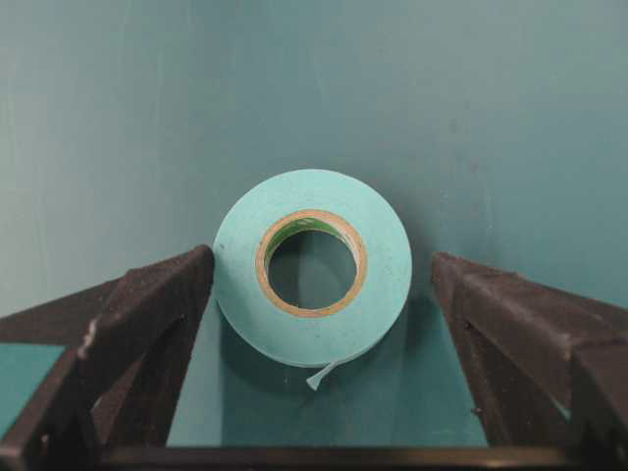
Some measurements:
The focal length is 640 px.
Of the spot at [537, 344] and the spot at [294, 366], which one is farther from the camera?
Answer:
spot at [294, 366]
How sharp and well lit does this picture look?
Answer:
Slightly soft, with dim, even light
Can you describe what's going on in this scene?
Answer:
A roll of teal tape with a brown cardboard core lies on a smooth blue-green surface, with a small loose end sticking out at the bottom. Two dark gripper fingers reach in from the lower left and right, one on each side of the roll.
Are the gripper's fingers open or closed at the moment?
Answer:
The gripper is open, with its fingers spread wide apart.
